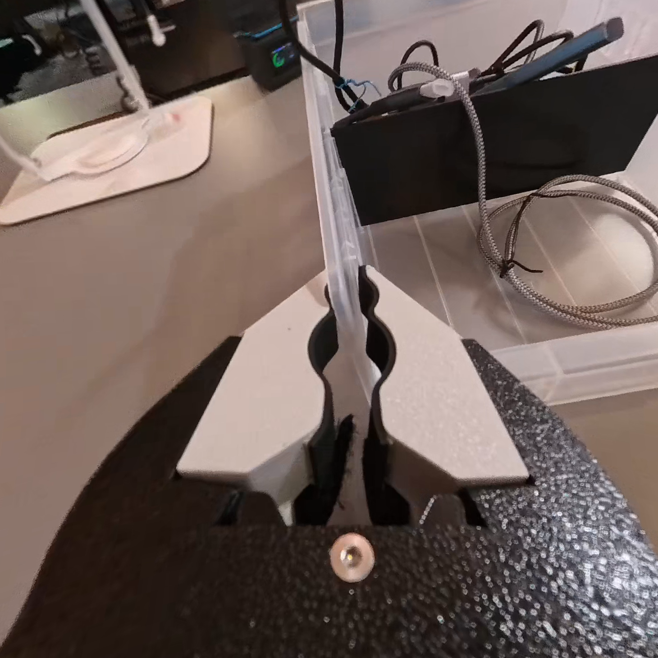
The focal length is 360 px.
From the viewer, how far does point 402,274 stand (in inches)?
9.08

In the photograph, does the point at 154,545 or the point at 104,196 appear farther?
the point at 104,196

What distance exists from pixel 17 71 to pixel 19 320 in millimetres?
2416

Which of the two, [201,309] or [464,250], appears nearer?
[464,250]

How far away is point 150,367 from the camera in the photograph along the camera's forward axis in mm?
241

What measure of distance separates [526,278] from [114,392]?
262 millimetres

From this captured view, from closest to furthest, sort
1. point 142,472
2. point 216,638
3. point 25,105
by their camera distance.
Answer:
point 216,638, point 142,472, point 25,105

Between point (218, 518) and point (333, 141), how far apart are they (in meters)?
0.18

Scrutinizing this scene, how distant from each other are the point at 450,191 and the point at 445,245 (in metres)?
0.04

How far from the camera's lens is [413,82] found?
11.22 inches

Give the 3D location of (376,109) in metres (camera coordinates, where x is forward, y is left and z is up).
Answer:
(0.188, -0.027, 0.120)

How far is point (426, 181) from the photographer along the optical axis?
0.706 feet

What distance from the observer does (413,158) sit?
20.0 cm

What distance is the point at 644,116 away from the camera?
0.604 ft

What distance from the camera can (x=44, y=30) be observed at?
8.662 ft

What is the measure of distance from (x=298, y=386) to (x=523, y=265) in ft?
0.63

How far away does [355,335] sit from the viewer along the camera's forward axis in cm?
13.0

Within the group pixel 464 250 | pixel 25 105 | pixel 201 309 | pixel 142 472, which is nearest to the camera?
pixel 142 472

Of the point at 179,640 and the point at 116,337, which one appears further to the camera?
the point at 116,337

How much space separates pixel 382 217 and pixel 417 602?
0.23 m

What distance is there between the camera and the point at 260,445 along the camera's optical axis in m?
0.07

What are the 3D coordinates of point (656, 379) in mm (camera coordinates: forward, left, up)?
(157, -148, -22)

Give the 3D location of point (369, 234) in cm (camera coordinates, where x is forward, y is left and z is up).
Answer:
(25.3, -3.1, 6.9)
